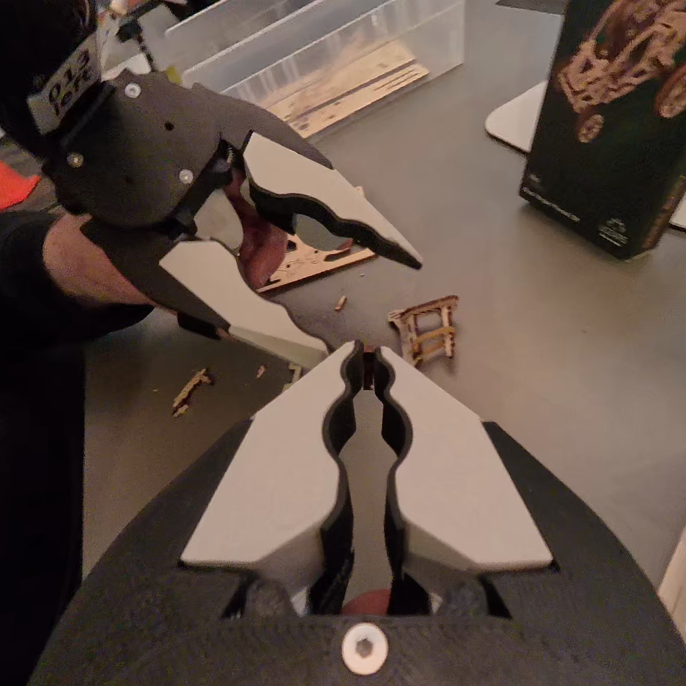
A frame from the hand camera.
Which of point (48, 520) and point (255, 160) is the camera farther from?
point (48, 520)
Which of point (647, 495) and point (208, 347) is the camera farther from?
point (208, 347)
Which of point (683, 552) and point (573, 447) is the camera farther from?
point (573, 447)
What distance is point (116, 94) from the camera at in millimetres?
187
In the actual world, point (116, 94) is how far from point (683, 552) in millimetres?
295
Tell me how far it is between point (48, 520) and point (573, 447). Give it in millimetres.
309
